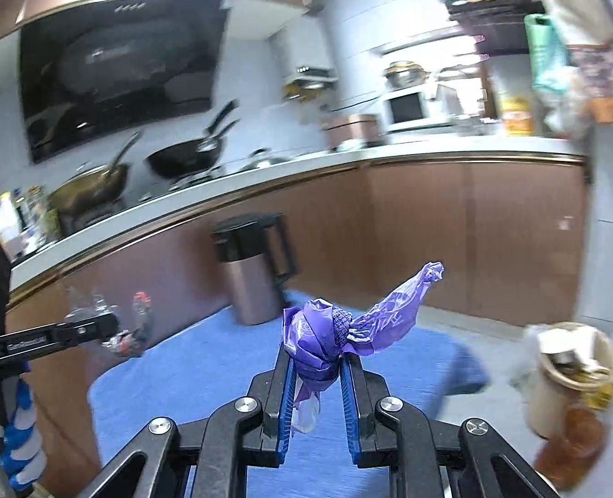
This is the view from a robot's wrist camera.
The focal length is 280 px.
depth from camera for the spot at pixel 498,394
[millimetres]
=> 697 millimeters
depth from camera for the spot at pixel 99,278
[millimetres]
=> 544 millimeters
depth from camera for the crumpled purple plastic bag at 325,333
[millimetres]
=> 108 millimeters
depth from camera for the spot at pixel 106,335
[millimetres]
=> 198 millimeters
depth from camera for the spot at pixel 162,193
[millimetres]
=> 1133 millimeters
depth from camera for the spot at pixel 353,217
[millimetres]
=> 1145 millimeters
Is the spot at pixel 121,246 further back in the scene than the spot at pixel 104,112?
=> no
